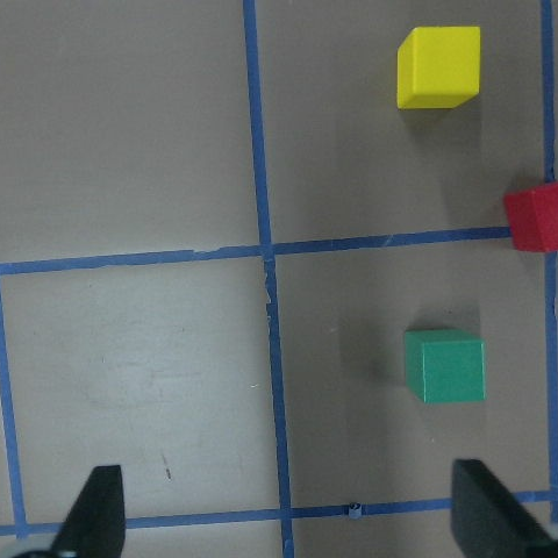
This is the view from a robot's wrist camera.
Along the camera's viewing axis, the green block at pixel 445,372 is 0.420 m out.
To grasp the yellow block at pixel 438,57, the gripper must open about 0.060 m.
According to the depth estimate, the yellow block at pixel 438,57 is 0.399 m from the camera.
